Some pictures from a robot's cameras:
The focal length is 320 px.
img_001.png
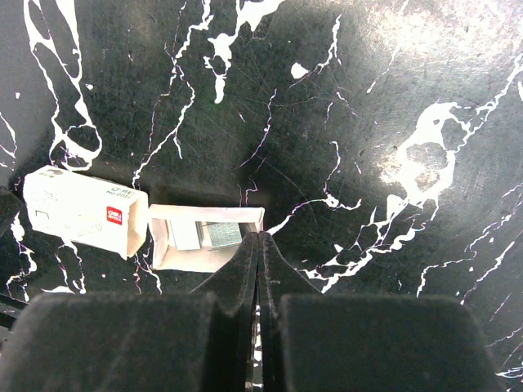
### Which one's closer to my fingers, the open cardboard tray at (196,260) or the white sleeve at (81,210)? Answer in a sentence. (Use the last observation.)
Closest is the open cardboard tray.

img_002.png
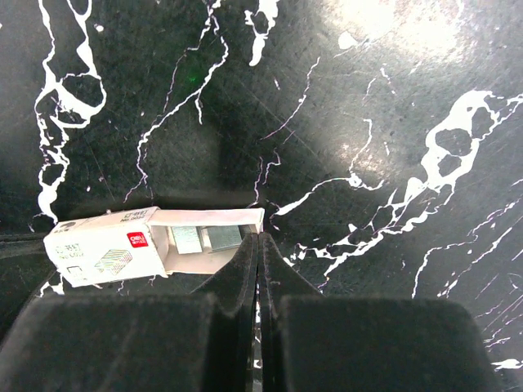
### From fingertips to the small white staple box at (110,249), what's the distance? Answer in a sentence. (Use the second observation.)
It measures 2.7 inches.

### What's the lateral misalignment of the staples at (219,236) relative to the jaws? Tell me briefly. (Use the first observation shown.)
Just about 0.8 inches to the left.

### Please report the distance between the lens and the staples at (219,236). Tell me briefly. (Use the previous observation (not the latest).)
6.3 inches.

